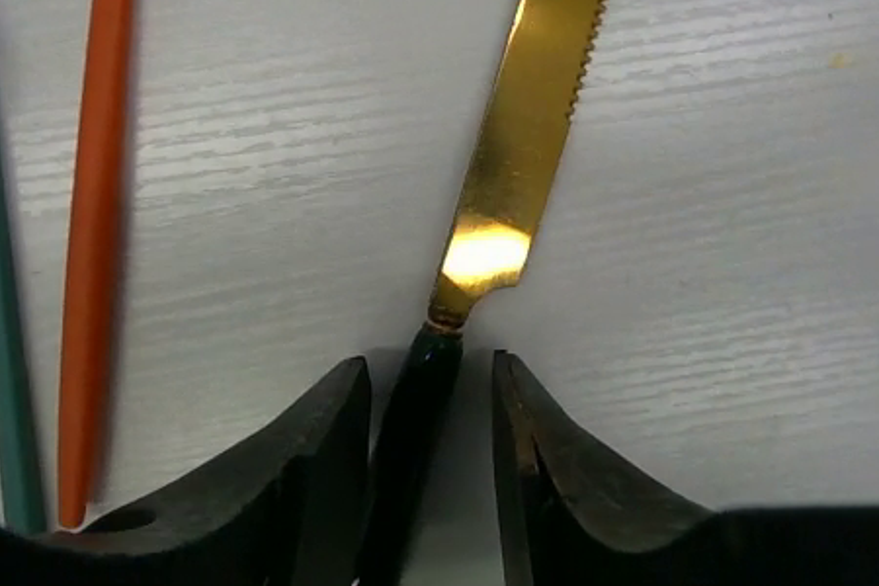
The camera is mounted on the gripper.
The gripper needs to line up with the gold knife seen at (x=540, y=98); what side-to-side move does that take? 2.1 cm right
